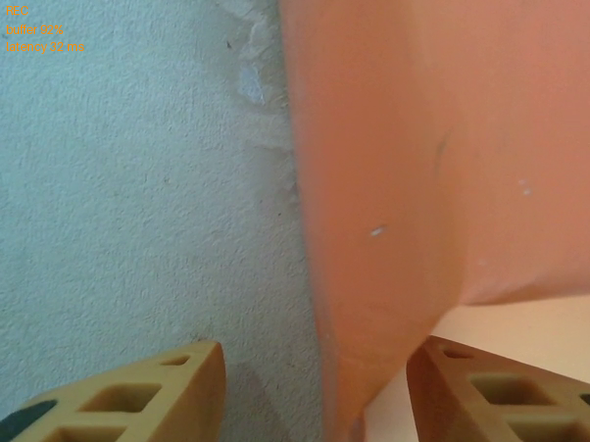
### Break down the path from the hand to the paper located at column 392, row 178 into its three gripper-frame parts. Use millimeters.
Right by 23 millimetres / up by 33 millimetres / forward by 35 millimetres.

